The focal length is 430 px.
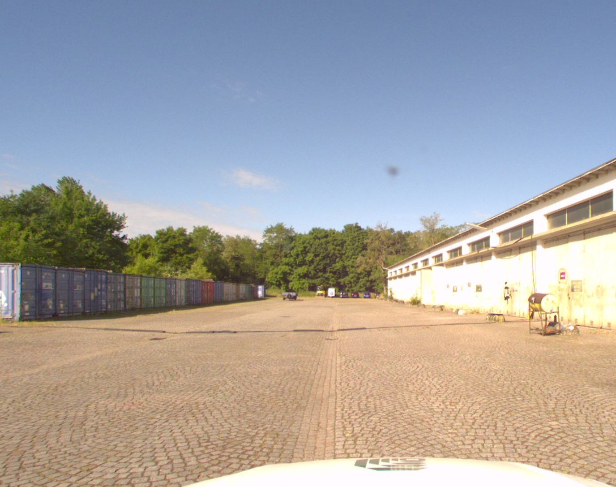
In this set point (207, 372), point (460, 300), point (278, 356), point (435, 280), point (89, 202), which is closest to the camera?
point (207, 372)

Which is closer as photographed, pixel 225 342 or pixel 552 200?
pixel 225 342

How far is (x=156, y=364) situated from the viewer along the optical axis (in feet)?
31.5

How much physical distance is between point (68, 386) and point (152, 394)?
172cm

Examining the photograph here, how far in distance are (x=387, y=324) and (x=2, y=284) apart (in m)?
17.0

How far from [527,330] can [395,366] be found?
8211 millimetres

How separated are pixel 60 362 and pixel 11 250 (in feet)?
79.1

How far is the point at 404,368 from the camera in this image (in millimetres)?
8235

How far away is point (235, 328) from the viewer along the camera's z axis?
1856cm

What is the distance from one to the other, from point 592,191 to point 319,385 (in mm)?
13358

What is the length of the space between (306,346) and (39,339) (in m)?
8.48

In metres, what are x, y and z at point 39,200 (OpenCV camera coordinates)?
(-29.59, -4.38, 56.53)

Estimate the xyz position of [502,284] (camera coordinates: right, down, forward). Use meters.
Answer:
(11.23, 2.26, 23.24)

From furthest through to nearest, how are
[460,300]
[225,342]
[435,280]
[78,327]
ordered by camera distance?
[435,280]
[460,300]
[78,327]
[225,342]

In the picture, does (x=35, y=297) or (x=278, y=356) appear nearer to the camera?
(x=278, y=356)

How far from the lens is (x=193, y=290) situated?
4626 cm

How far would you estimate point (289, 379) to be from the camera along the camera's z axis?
763 cm

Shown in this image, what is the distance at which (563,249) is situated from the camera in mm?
16658

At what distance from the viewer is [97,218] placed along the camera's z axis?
64765mm

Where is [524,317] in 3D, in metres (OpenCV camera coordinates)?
(10.99, 3.64, 20.16)

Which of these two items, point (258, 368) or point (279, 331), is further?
point (279, 331)

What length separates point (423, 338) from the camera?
43.8 ft

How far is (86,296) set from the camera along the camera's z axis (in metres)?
26.8
